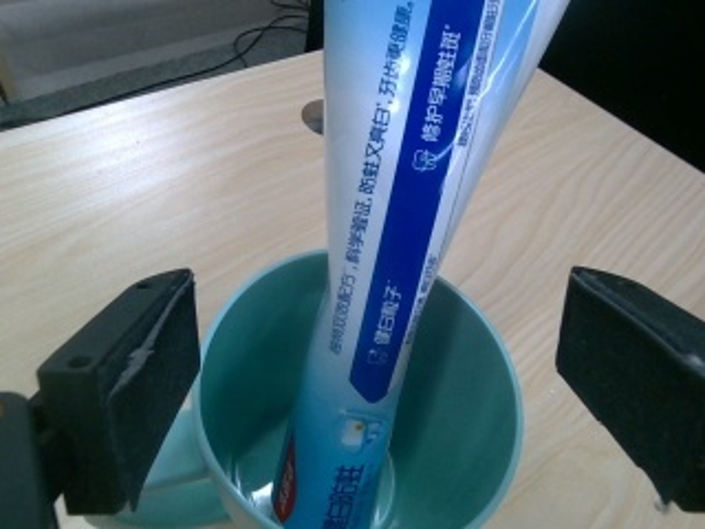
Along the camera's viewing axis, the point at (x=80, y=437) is 0.062 metres out.
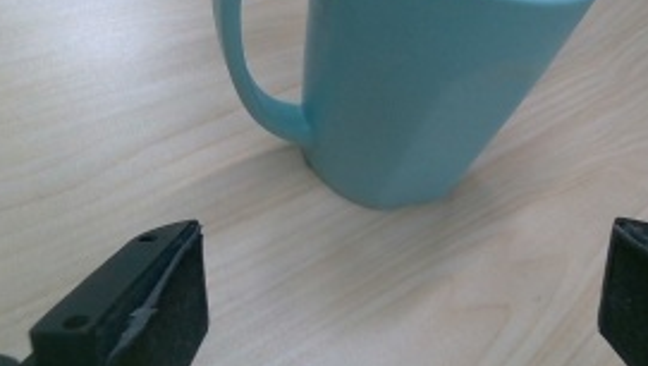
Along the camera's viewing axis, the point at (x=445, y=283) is 0.190 metres out.
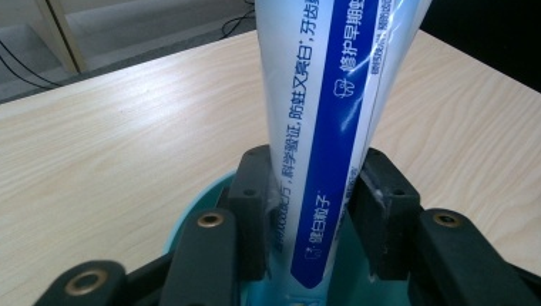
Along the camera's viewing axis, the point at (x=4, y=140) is 0.243 metres out.
